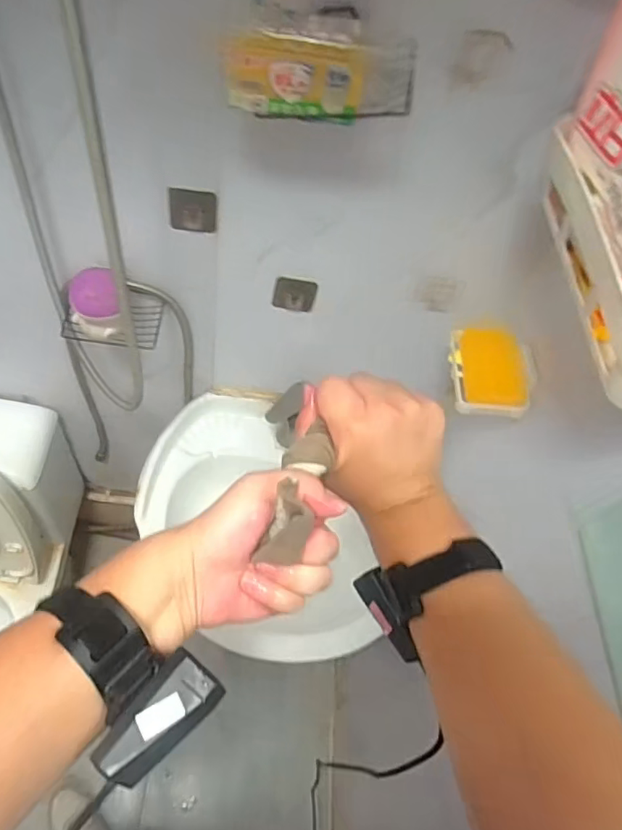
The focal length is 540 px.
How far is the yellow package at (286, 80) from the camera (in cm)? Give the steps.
Endpoints: (224, 68), (365, 84)
Actual span ≈ 11.3 cm
Span in the image = √((365 - 224)² + (84 - 68)²) = 142 px
Distance = focal length · actual span / span in the image = 540 · 11.3 / 142 = 43.0 cm
